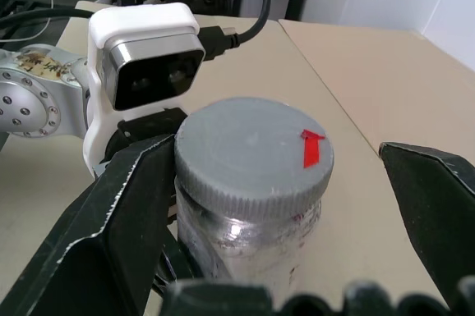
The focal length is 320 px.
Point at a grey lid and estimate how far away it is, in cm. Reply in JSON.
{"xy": [240, 148], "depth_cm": 9.4}
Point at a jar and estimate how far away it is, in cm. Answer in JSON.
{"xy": [249, 194], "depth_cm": 8.1}
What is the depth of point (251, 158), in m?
0.09
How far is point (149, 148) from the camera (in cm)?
8.1
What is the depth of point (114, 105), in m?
0.15
